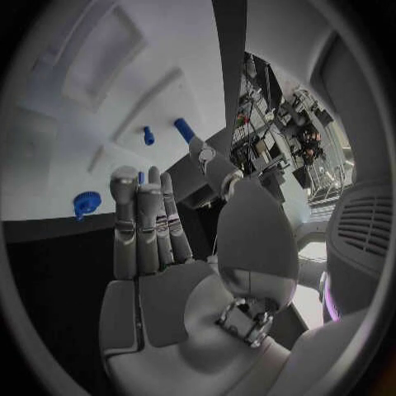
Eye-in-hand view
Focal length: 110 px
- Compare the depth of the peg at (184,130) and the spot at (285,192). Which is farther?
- the spot at (285,192)
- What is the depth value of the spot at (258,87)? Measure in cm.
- 66.0 cm
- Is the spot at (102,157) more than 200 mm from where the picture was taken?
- no
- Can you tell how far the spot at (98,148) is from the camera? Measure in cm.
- 11.0 cm
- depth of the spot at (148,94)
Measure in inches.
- 3.8 in
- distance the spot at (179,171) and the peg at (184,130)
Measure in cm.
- 19.0 cm
